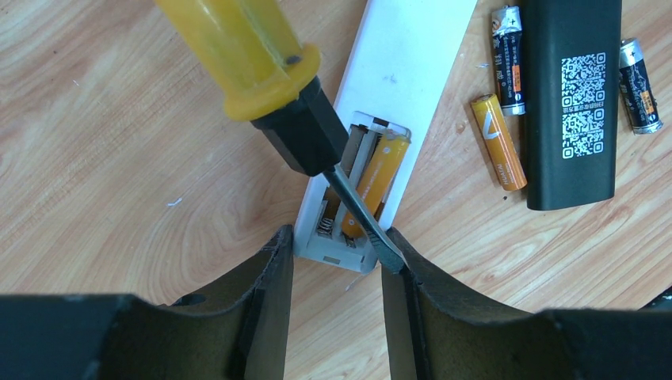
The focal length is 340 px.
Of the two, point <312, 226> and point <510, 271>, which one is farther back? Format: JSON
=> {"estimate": "point <510, 271>"}
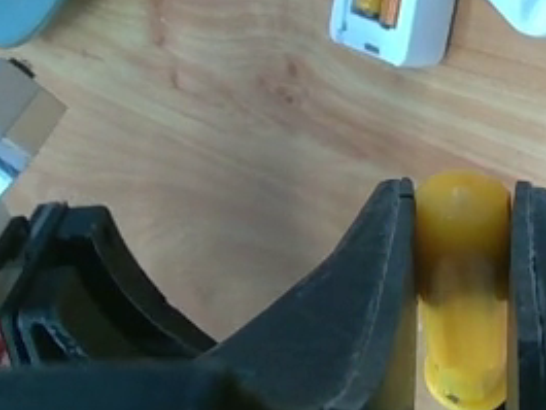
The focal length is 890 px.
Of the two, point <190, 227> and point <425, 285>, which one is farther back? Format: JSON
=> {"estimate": "point <190, 227>"}
